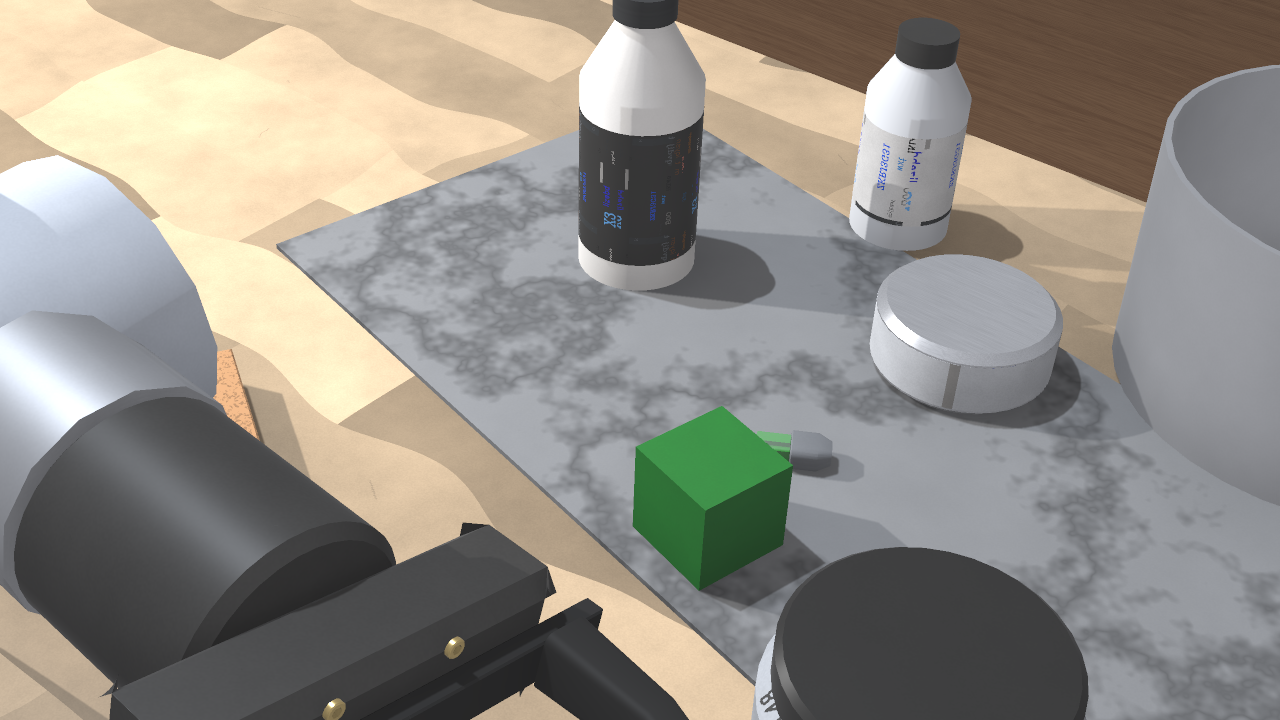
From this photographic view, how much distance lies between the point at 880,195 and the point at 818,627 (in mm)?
412

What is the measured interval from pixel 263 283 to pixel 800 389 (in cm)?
27.2

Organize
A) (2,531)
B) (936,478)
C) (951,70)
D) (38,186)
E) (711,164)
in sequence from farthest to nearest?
(711,164)
(951,70)
(936,478)
(38,186)
(2,531)

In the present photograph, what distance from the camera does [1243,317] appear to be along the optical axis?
24.07 inches

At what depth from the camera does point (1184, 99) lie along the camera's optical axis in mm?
684

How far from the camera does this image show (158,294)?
0.397 m

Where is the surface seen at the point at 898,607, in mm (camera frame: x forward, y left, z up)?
(404, -69, -66)

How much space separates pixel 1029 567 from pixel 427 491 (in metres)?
0.250

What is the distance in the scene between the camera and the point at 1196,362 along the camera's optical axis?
642 millimetres

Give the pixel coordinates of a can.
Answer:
(965, 334)

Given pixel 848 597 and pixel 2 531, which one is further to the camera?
pixel 848 597

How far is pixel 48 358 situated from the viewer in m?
0.360

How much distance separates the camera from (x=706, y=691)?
55.9 centimetres

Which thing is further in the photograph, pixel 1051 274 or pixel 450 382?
pixel 1051 274

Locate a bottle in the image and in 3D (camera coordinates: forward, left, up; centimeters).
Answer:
(640, 150), at (70.2, 0.0, 9.7)

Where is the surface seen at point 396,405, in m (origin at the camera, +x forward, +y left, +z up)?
(0.682, 0.110, -0.021)

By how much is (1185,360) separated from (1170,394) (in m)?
0.021

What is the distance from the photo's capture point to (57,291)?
1.243 feet

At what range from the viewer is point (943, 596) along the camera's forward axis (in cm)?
40.8
